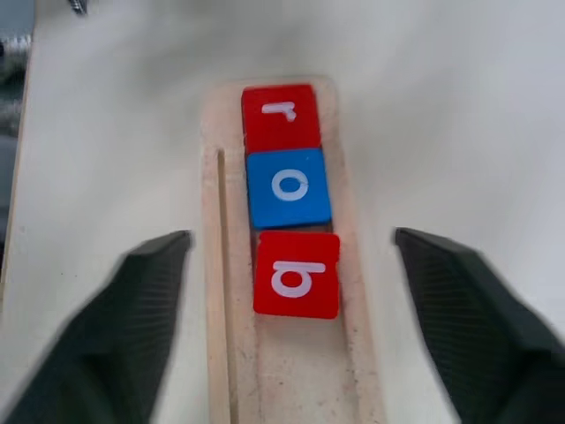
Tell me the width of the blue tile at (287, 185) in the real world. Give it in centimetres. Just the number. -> 3
